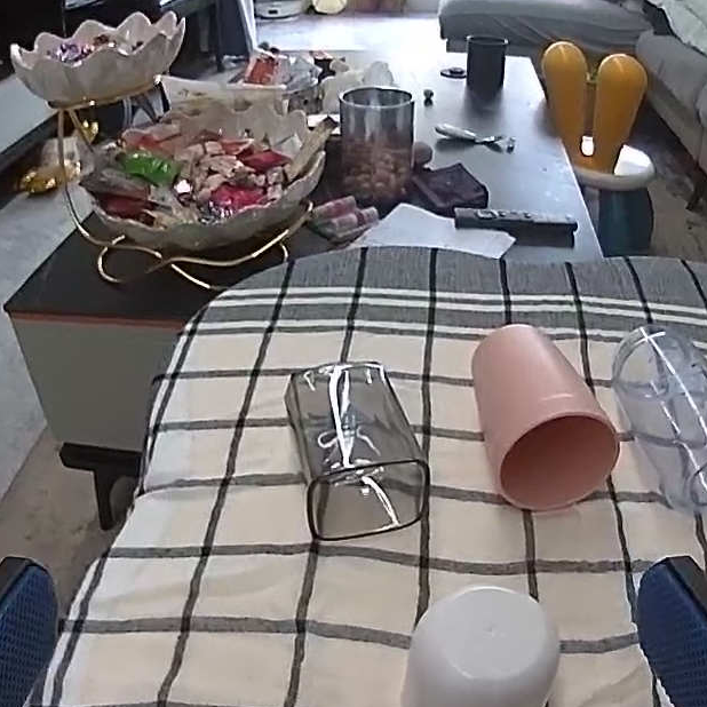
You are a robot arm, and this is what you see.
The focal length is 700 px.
Toward the white cup at pixel (x=484, y=648), the pink cup at pixel (x=541, y=384) must move in the image in this vertical direction: down.
the depth move for the white cup at pixel (x=484, y=648) to reach the pink cup at pixel (x=541, y=384), relative to the camera, is farther
For it to be horizontally centred in the picture, the white cup at pixel (x=484, y=648) would have to travel to the left.
